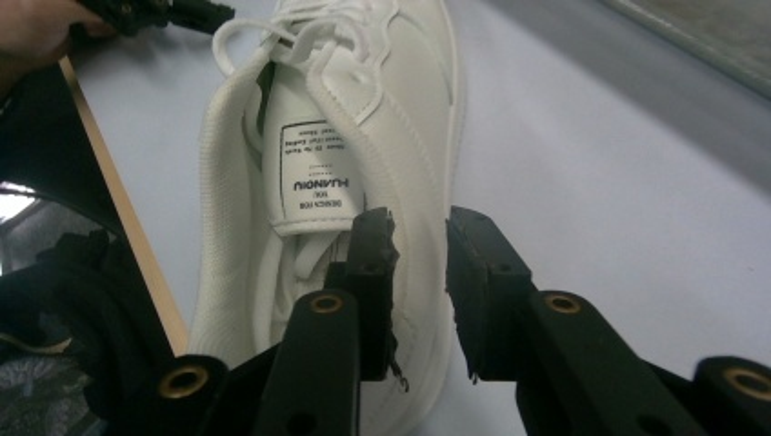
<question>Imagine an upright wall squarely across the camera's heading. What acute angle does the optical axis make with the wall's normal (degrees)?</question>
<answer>~66 deg</answer>
